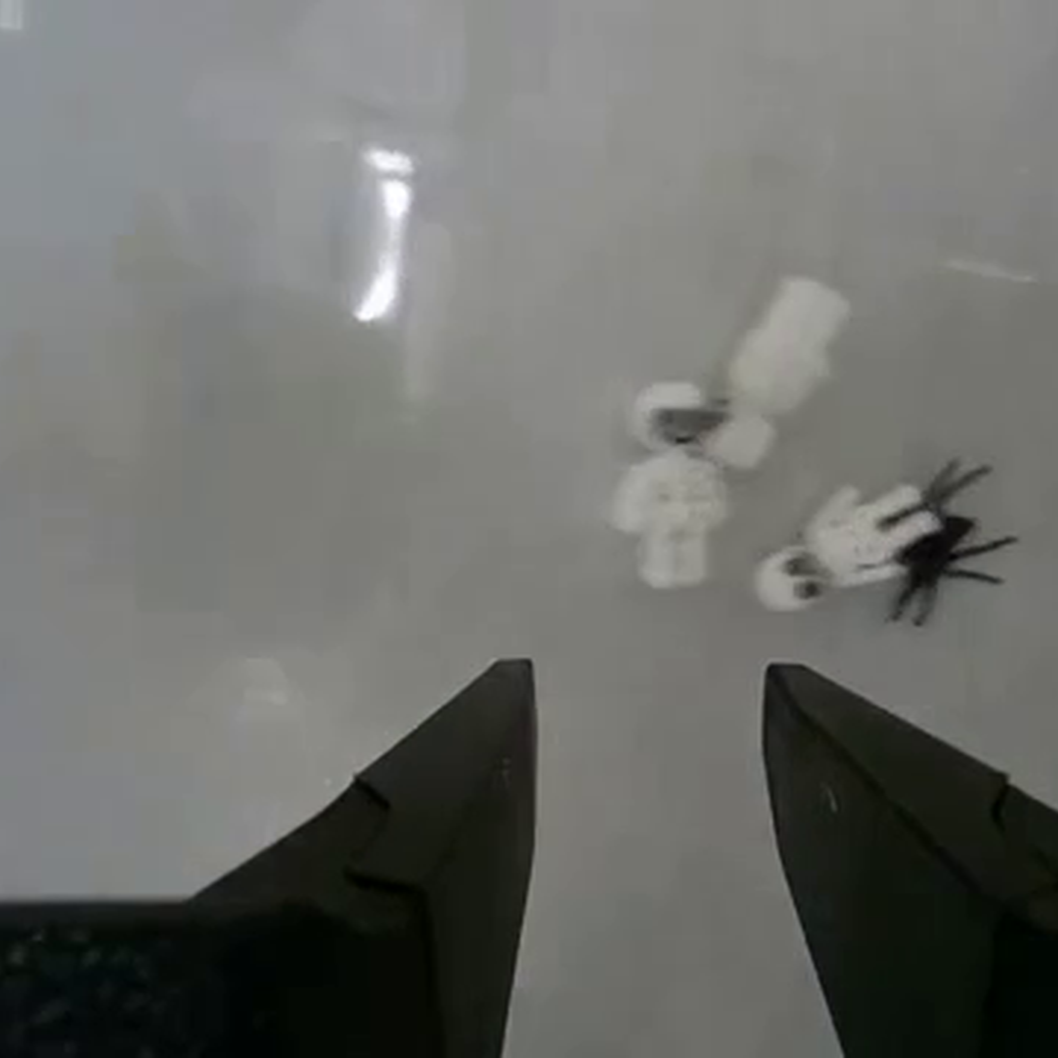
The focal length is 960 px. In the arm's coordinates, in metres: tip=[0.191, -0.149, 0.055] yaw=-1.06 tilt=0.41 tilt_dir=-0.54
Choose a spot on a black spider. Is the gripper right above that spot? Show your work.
Black spider: pixel (933, 556)
Going straight down, the gripper lands at: (500, 599)
Gap right in the picture ≈ 0.089 m
Gap up in the picture ≈ 0.003 m
Picture right, in the arm's axes = (cos(yaw), sin(yaw)) = (cos(-1.06), sin(-1.06)) = (0.489, -0.872)
Picture up, in the arm's axes = (-sin(yaw), cos(yaw)) = (0.872, 0.489)
Move = gap right × picture right + gap up × picture up = 0.089 × (0.489, -0.872) + 0.003 × (0.872, 0.489) = (0.046, -0.076) m
New position = tip + move = (0.191, -0.149) + (0.046, -0.076) = (0.237, -0.225) m
Length of the move = √(0.046² + (-0.076)²) = 0.089 m
Lined up (within 0.02 m)? 0.089 ≥ 0.02, so no
